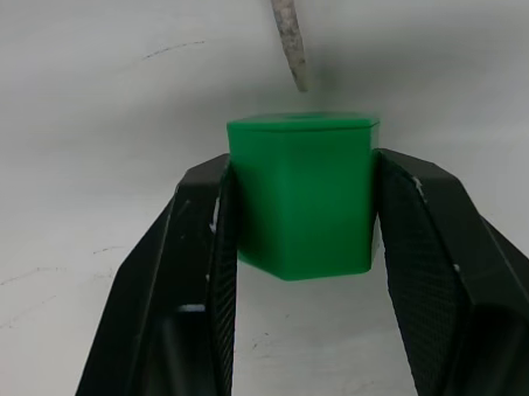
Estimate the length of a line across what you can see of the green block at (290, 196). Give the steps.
True span ~ 2.5 cm
Edges: (242, 199), (372, 193)
Span in pixels = sqrt((372 - 242)**2 + (199 - 193)**2) = 130 px
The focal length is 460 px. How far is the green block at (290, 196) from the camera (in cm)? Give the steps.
Depth = focal length * true span / span in pixels = 460 * 2.5 / 130 = 8.8 cm
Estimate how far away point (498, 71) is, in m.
0.110
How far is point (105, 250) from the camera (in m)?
0.107
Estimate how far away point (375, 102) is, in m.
0.107
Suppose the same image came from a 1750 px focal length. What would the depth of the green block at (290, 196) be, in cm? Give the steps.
Depth = focal length * true span / span in pixels = 1750 * 2.5 / 130 = 33.7 cm
